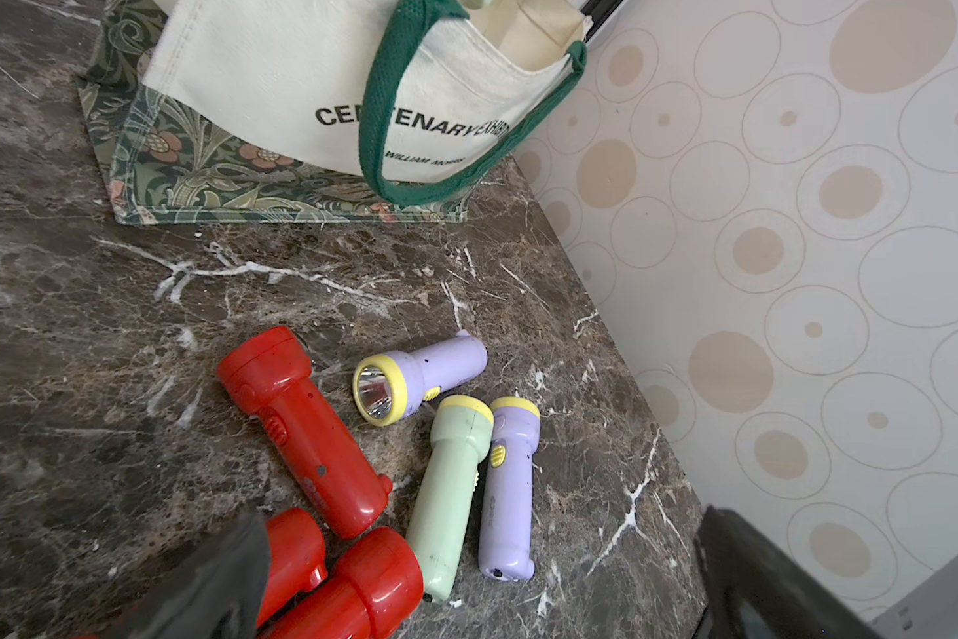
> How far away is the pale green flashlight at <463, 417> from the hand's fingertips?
230 mm
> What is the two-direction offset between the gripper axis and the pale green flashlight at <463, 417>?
Left 13 mm, then down 136 mm
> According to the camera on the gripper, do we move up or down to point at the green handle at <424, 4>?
Up
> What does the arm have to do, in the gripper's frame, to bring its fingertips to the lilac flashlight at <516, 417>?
Right 28 mm, then down 162 mm, then forward 213 mm
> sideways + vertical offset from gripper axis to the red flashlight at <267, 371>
Left 120 mm, then down 62 mm
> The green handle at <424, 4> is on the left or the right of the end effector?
Left
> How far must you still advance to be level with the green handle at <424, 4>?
167 mm
